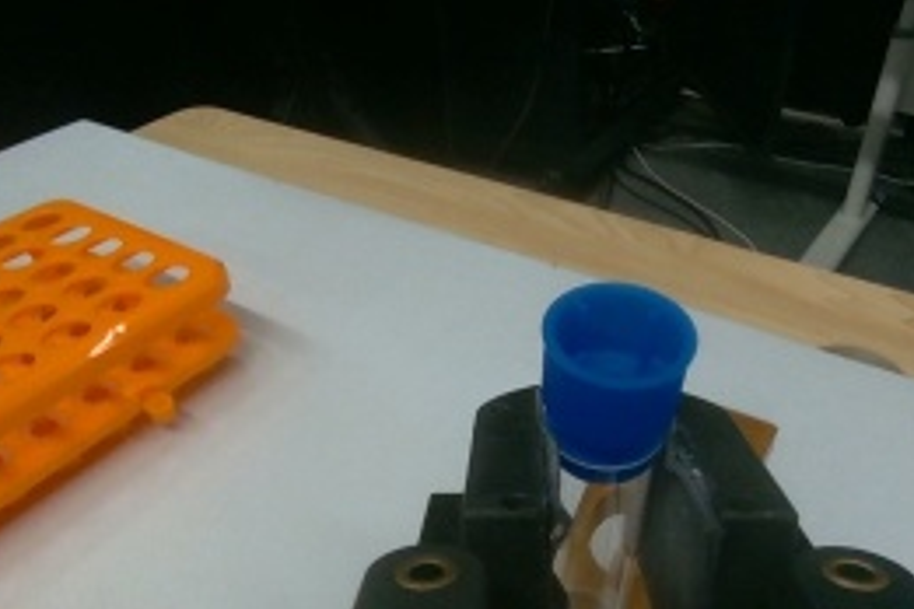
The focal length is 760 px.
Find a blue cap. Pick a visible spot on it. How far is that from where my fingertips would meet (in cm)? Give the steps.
Where the fingertips would meet: pixel (580, 459), depth ≈ 11.2 cm
Blue cap: pixel (618, 330), depth ≈ 7.3 cm
Forward = object depth - fingertip depth = 7.3 - 11.2 = -3.9 cm
Right of the fingertips ≈ 0.1 cm
Down from the fingertips ≈ -1.5 cm
Distance = sqrt(forward^2 + right^2 + down^2) = sqrt((-3.9)^2 + 0.1^2 + (-1.5)^2) = 4.2 cm
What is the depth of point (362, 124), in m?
1.634
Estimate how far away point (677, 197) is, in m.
1.775
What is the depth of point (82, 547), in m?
0.266
